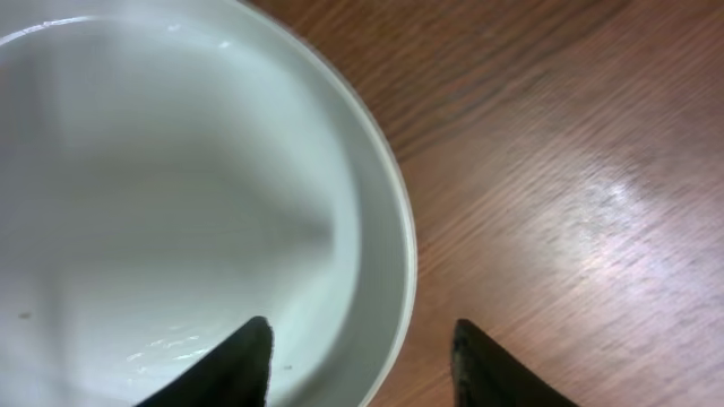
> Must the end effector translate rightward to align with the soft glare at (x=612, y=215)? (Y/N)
Y
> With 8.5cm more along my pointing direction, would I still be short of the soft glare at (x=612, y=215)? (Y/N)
N
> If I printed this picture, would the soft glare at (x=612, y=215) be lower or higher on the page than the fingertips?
higher
